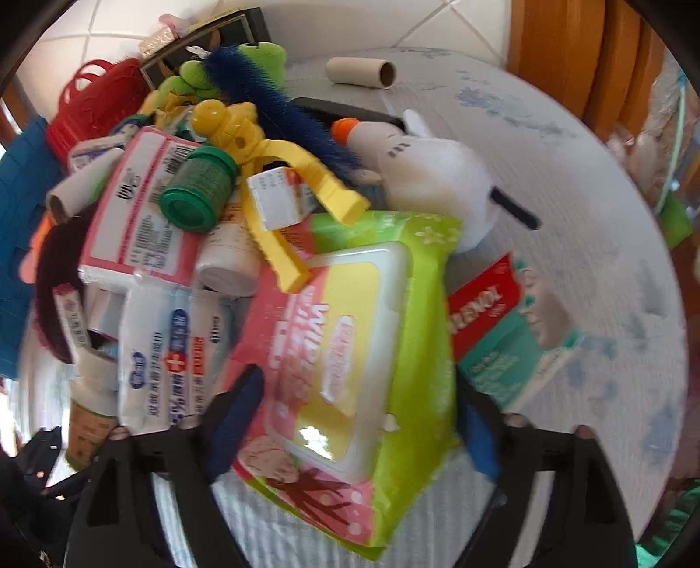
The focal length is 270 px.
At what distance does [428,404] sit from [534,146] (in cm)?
29.0

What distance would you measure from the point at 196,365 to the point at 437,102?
36.1cm

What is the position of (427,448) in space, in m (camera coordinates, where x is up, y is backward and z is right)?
(-0.053, -0.079, 0.027)

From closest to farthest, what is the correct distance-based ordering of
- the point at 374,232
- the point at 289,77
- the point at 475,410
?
the point at 475,410, the point at 374,232, the point at 289,77

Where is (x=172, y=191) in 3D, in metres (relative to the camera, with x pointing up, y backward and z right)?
(0.059, -0.119, -0.101)

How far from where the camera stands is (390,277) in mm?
91

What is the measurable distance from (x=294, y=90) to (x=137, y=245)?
1.186 feet

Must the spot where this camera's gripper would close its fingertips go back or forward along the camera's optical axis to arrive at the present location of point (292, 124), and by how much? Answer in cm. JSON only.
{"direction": "forward", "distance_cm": 4.0}

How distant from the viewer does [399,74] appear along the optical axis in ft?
1.023

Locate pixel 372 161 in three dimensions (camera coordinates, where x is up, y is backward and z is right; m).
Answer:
(0.083, -0.151, 0.013)

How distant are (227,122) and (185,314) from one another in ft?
0.487

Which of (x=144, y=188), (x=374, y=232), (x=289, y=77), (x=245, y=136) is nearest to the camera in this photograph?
(x=374, y=232)

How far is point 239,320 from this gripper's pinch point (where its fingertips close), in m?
0.084

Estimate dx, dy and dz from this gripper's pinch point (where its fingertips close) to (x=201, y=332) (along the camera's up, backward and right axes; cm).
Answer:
(1.5, -0.9, -8.9)

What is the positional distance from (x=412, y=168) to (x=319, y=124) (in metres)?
0.092

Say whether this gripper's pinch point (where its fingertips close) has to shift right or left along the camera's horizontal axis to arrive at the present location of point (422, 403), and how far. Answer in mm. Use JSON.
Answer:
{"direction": "right", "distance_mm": 23}

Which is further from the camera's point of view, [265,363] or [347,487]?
[265,363]

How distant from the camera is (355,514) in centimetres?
7.5

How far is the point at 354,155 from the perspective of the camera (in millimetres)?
162

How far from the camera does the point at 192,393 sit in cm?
11.7

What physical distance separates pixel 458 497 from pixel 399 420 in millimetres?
82

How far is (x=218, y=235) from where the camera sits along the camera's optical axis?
14.2 centimetres

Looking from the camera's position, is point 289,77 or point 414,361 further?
point 289,77

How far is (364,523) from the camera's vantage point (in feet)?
0.236

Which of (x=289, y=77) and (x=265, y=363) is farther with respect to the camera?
(x=289, y=77)

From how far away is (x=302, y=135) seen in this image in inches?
6.61

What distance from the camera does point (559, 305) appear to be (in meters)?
0.117
